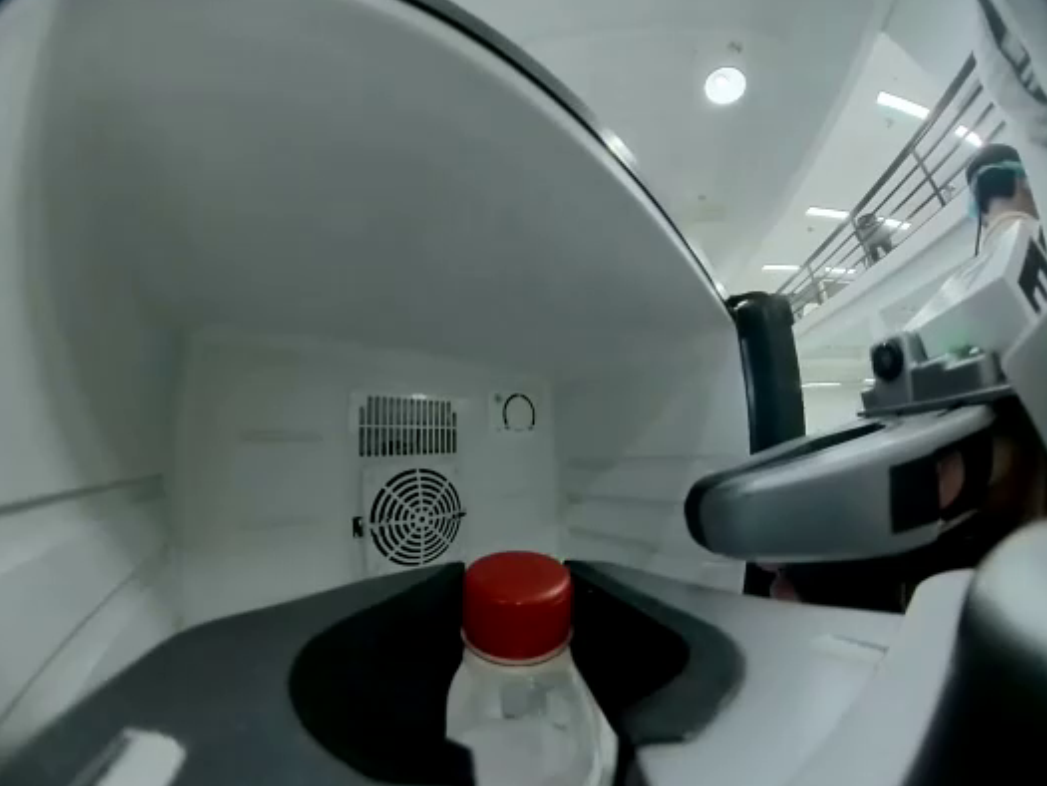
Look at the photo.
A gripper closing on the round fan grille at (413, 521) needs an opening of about eight centimetres.
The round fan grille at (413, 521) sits twenty-three centimetres from the camera.
